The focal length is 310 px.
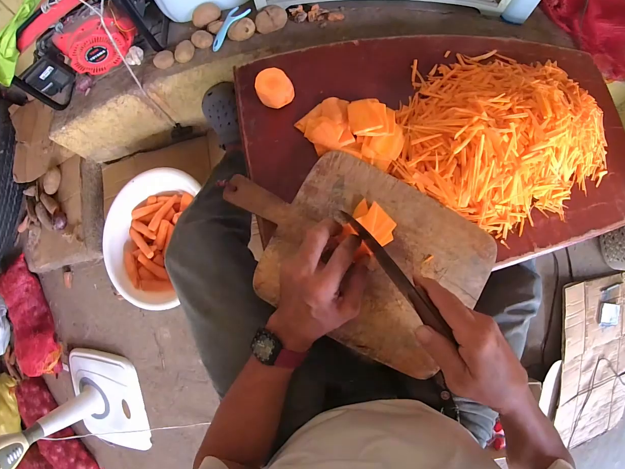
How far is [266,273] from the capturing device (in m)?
0.415

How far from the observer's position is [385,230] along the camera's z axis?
0.395 meters

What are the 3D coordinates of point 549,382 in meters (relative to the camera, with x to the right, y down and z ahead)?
(0.776, 0.483, 0.715)

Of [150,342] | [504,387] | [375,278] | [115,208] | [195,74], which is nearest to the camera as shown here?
[504,387]

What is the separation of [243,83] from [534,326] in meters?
1.091

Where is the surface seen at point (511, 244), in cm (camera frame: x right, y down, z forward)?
(31.4, 1.1, 42.0)

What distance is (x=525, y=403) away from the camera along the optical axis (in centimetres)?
22.9

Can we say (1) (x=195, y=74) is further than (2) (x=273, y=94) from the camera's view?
Yes

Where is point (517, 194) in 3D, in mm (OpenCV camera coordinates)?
(308, -68, 396)

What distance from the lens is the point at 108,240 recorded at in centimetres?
75.0

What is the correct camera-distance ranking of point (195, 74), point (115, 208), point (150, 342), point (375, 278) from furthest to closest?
point (150, 342)
point (115, 208)
point (195, 74)
point (375, 278)

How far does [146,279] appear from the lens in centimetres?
78.8

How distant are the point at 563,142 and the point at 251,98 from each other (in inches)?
20.17

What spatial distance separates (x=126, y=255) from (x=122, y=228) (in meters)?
0.077

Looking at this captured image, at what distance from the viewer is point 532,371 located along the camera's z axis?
77.3 cm

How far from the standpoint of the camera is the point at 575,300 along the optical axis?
75.7 centimetres

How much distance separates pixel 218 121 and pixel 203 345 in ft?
1.818

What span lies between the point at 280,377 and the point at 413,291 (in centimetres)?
19.9

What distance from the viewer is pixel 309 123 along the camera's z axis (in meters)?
0.446

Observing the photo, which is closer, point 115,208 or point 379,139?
point 379,139

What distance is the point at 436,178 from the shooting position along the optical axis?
41.0 centimetres

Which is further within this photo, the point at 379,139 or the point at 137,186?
the point at 137,186

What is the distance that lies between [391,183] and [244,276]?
0.845 feet
